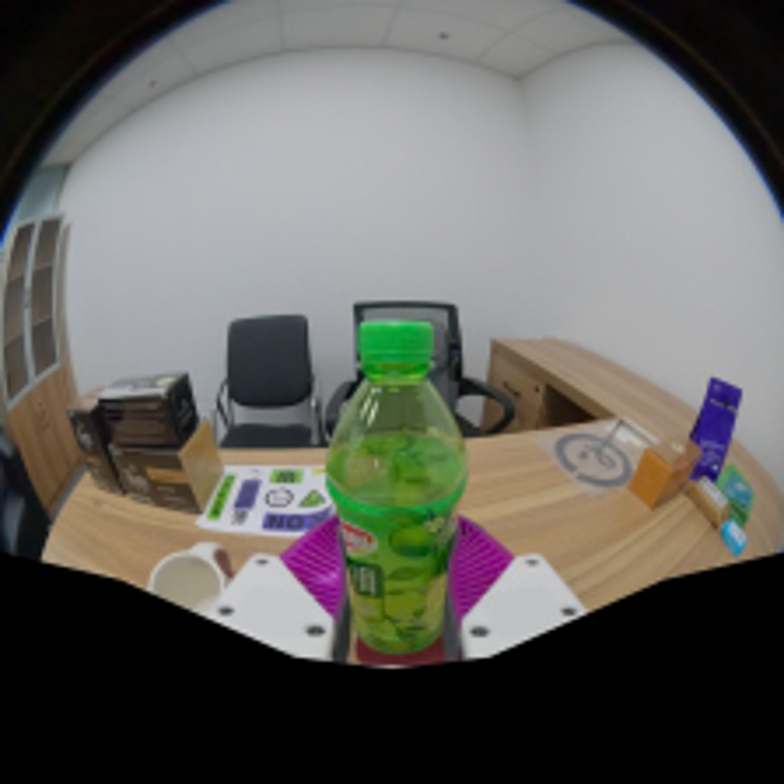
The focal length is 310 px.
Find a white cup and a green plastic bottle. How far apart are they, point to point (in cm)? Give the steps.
White cup: pixel (183, 579), depth ≈ 17.0 cm
Green plastic bottle: pixel (397, 491), depth ≈ 9.1 cm
Offset across the image ≈ 22.0 cm
Depth offset = 17.0 - 9.1 = 7.9 cm
Straight-line distance = √(offset across the image² + depth offset²) = √(22.0² + 7.9²) = 23.4 cm
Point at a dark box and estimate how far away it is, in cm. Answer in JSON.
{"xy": [141, 428], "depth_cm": 26.4}
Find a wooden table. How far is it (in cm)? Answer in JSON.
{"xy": [561, 526], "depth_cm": 30.9}
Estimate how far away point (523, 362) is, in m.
1.033
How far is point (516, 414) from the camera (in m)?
1.096
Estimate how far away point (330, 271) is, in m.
1.396
